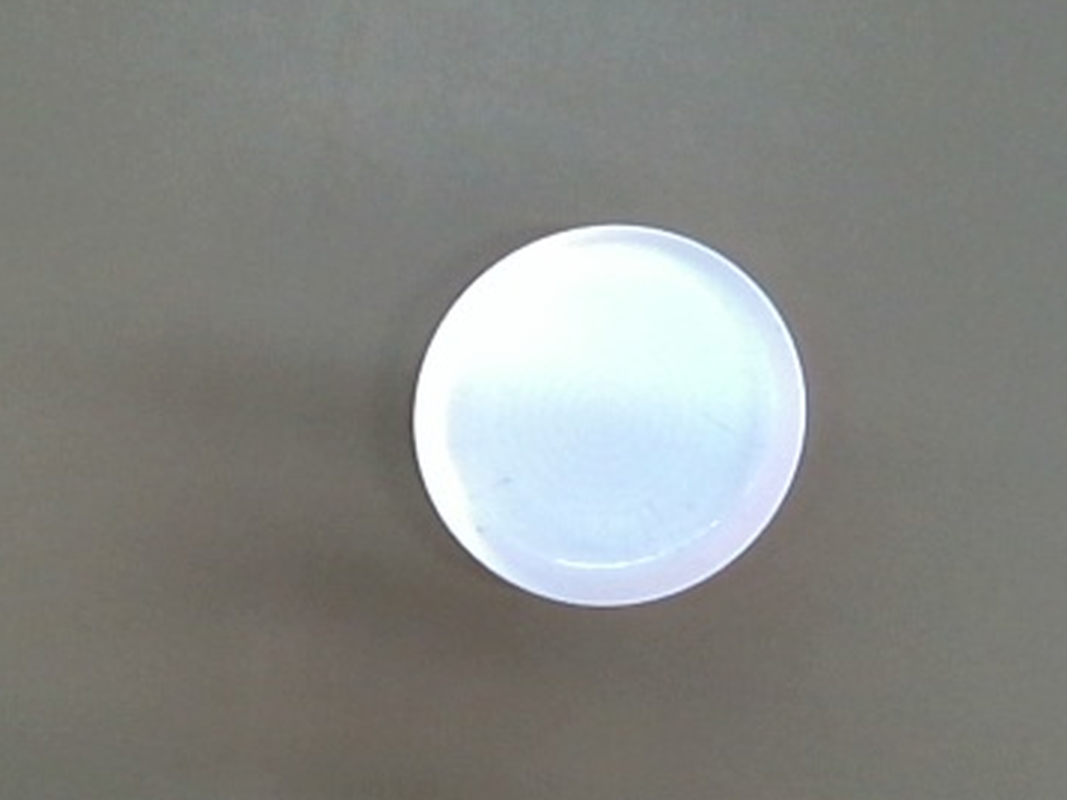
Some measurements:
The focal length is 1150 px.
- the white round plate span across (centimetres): 19
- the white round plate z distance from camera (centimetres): 57
